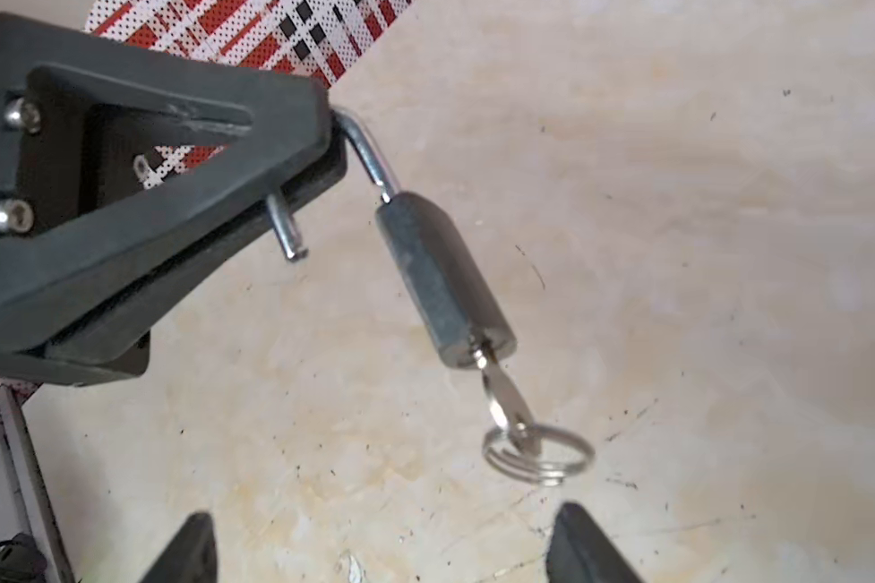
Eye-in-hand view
sideways move to the padlock at (445, 286) ... 0.5 in to the right.
the padlock at (445, 286) observed depth ... 4.1 in.
gripper-frame up/down to the padlock at (445, 286) ... 1.2 in up.
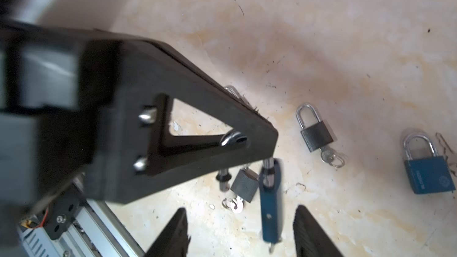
sideways move to the slim blue metal padlock at (271, 203) ... 0.8 in to the right.
the slim blue metal padlock at (271, 203) observed depth ... 4.5 in.
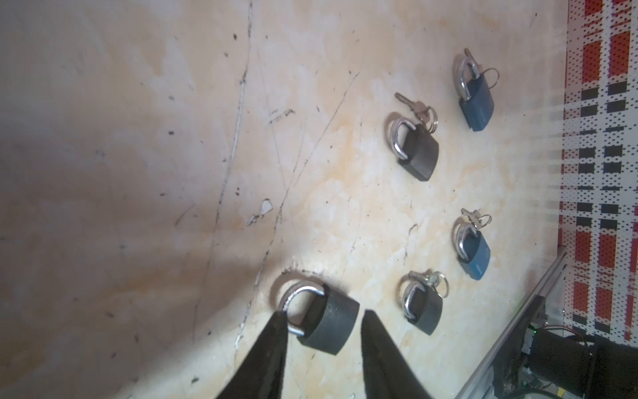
sideways move to the printed blue padlock at (474, 257) ... 6.0 in to the right.
the printed blue padlock at (474, 257) observed depth ... 8.7 in.
